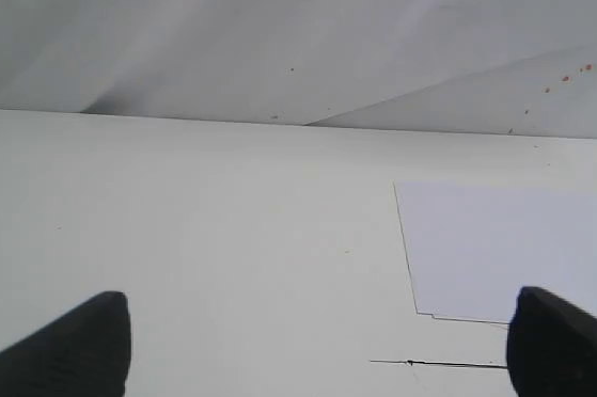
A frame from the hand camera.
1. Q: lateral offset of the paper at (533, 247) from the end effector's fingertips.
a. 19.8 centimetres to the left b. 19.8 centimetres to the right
b. 19.8 centimetres to the right
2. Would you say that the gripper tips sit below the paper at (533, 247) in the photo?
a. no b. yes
b. yes
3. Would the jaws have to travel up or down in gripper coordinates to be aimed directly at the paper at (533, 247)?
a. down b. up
a. down
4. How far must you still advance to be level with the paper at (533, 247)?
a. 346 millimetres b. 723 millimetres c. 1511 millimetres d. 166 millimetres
a. 346 millimetres
